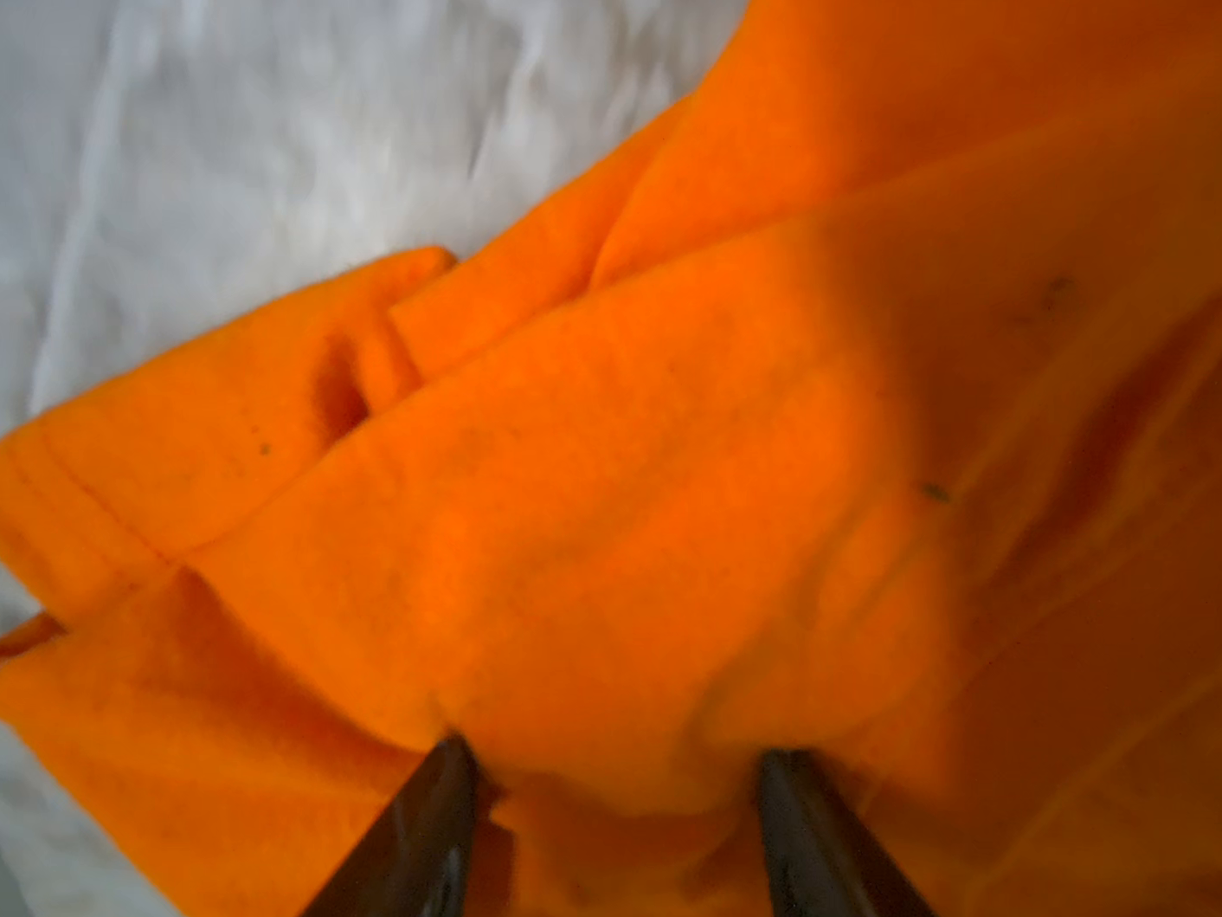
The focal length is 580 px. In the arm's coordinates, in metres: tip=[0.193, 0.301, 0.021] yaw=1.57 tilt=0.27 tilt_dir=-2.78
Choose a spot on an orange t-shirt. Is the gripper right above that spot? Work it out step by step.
Orange t-shirt: at (702, 462)
Where the gripper would land: (624, 772)
Gap right in the image ≈ 0.011 m
Gap up in the image ≈ 0.051 m
Image right, in the arm's axes = (cos(yaw), sin(yaw)) = (cos(1.57), sin(1.57)) = (0.001, 1.000)
Image up, in the arm's axes = (-sin(yaw), cos(yaw)) = (-1.000, 0.001)
Move = gap right × image right + gap up × image up = 0.011 × (0.001, 1.000) + 0.051 × (-1.000, 0.001) = (-0.051, 0.011) m
Target = tip + move = (0.193, 0.301) + (-0.051, 0.011) = (0.142, 0.312) m
Distance to move = √((-0.051)² + 0.011²) = 0.052 m
Lined up (within 0.02 m)? 0.052 ≥ 0.02, so no
